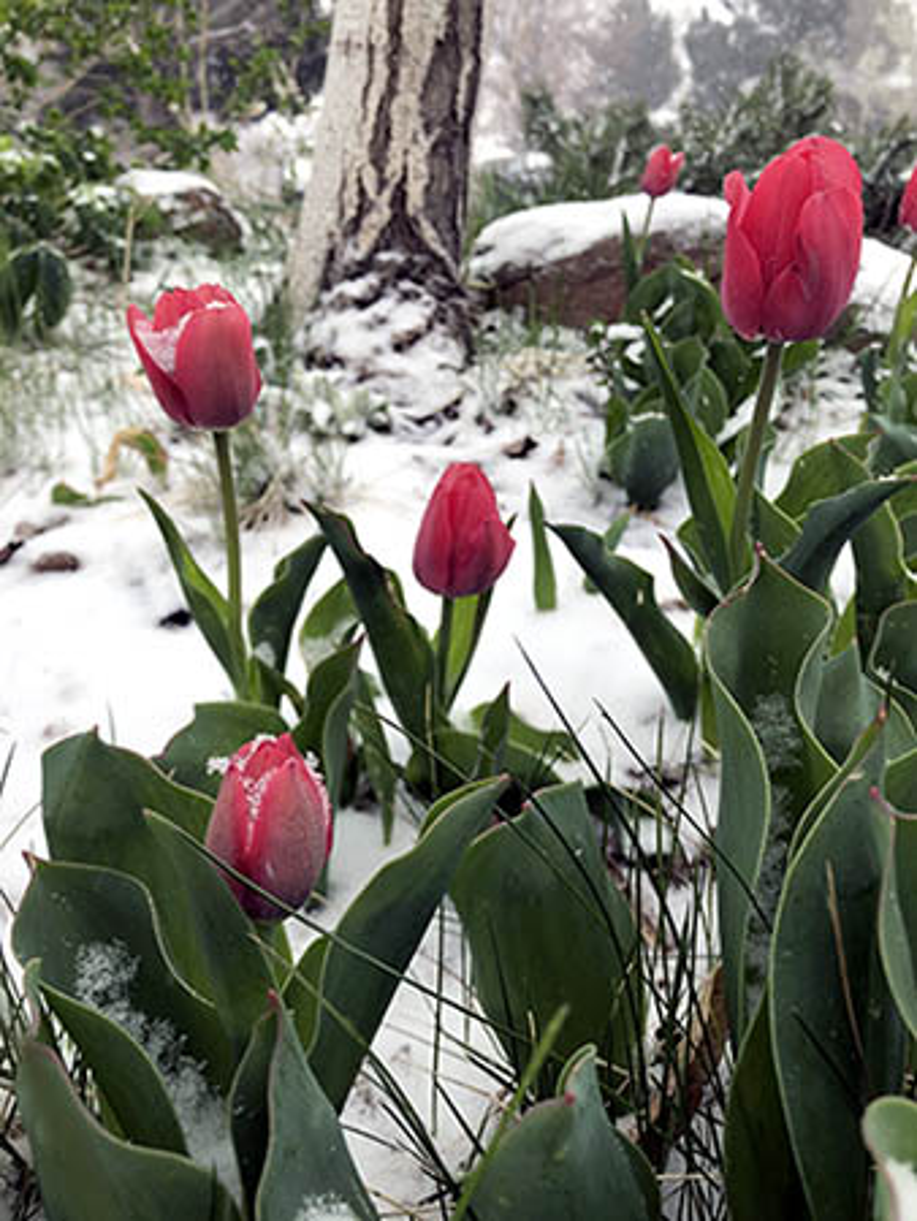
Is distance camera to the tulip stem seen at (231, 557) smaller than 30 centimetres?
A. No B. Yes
A. No
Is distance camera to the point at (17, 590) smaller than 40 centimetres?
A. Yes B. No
B. No
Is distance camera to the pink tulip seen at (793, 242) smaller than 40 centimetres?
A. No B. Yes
A. No
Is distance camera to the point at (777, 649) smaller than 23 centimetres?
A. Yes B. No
B. No
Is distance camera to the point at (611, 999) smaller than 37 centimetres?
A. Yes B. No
B. No
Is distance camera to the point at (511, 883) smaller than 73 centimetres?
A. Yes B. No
A. Yes
